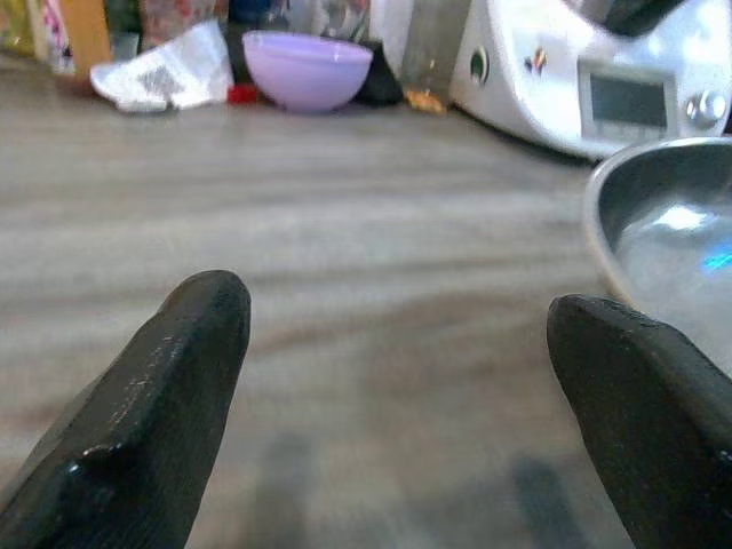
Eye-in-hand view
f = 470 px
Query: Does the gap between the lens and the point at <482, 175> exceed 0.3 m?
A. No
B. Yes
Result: B.
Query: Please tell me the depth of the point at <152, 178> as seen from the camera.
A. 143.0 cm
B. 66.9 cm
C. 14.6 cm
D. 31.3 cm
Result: D.
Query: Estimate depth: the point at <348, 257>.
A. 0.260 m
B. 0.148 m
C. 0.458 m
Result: A.
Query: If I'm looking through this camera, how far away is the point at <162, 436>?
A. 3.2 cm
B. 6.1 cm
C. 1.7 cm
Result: B.
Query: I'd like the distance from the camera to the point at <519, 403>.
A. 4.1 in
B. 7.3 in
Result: B.
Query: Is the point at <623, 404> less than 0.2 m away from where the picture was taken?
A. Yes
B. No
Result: A.
